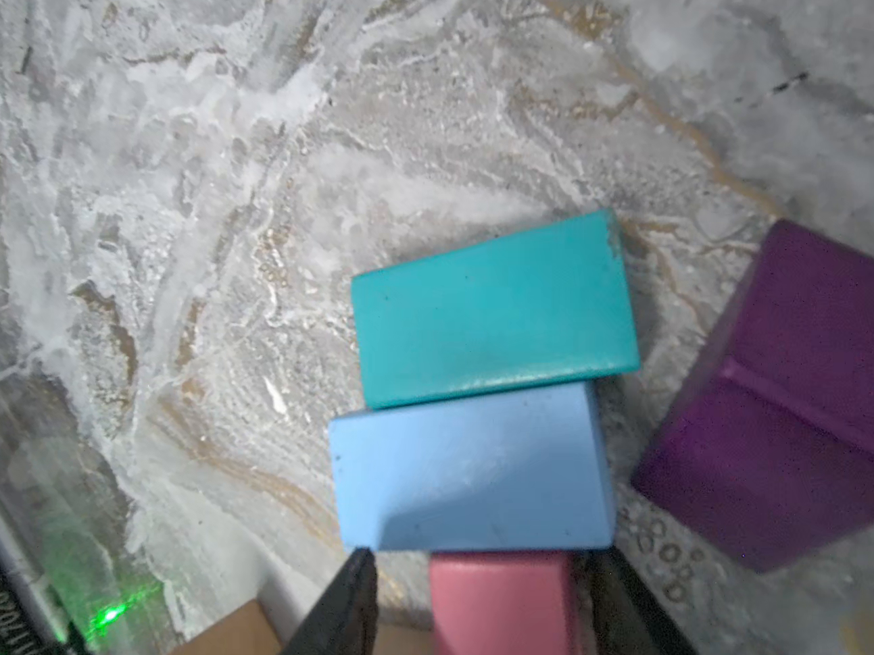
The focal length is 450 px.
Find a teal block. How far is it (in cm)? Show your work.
Position in the image: (492, 320)
Edge pixels: (356, 336), (628, 289)
Apparent size = √((628 − 356)² + (336 − 289)²) = 276 px
Real size ≈ 5.8 cm
Depth = focal length × real size / apparent size = 450 × 5.8 / 276 = 9.5 cm
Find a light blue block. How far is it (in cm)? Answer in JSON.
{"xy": [470, 474], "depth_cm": 9.1}
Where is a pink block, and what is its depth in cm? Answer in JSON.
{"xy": [502, 643], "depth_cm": 8.5}
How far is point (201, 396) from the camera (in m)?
0.137
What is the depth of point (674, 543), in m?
0.092
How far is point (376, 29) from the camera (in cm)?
12.0
